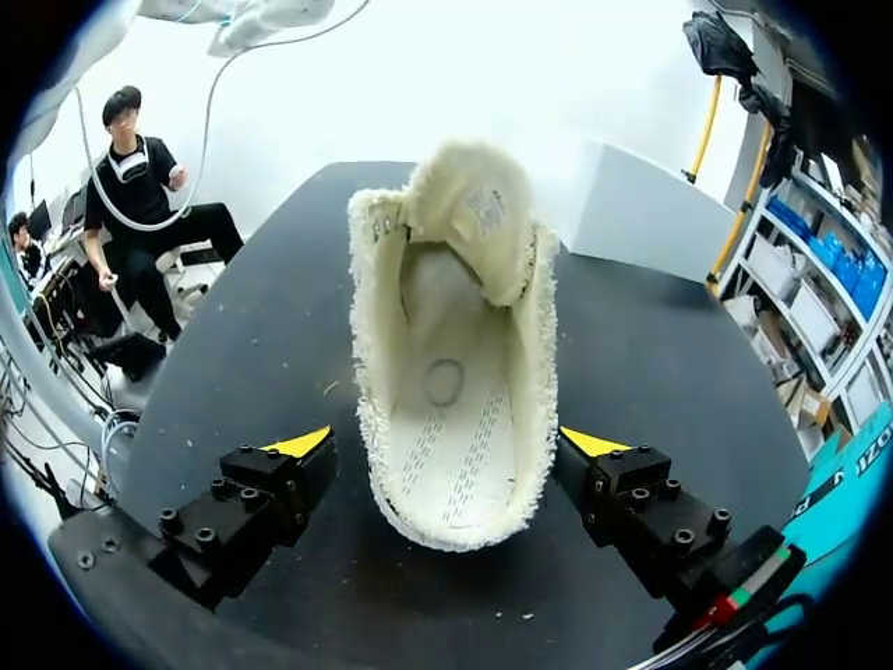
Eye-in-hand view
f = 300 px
To grasp the shoe at x=454, y=349, what opening width is needed? Answer: About 78 mm, judging by the image.
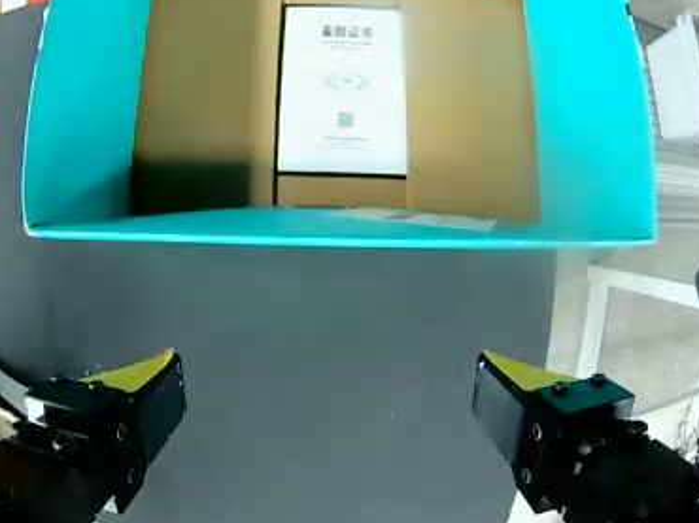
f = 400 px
To grasp the white card at x=342, y=89, what opening width is needed? Answer: About 113 mm, judging by the image.
